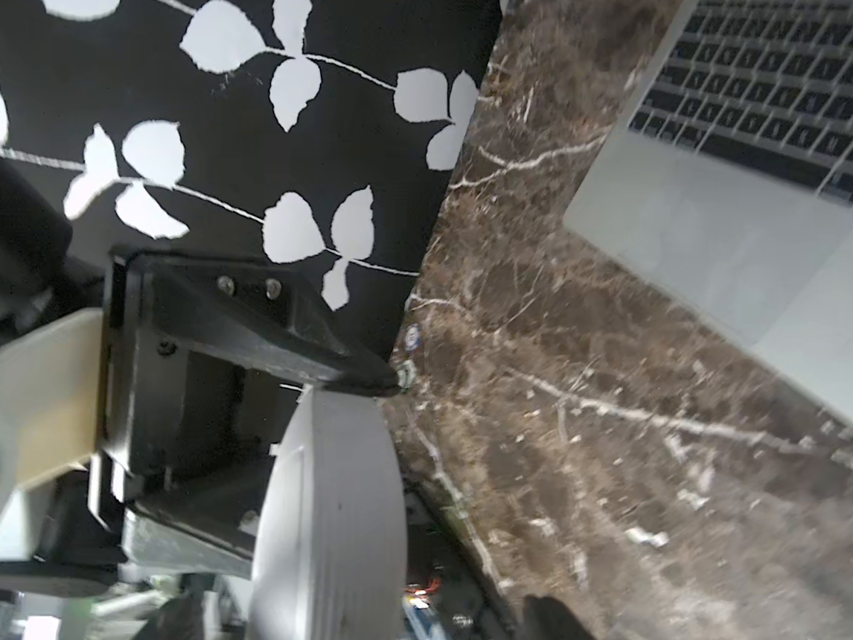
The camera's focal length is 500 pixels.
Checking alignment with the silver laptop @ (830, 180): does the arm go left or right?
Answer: right
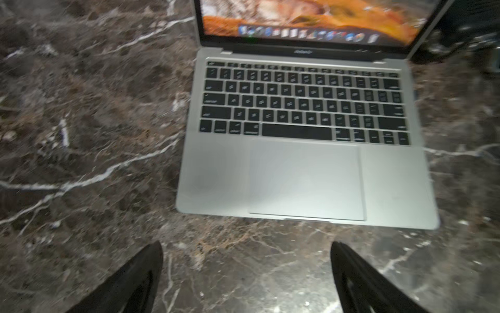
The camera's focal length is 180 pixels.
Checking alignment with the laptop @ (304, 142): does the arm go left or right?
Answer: right
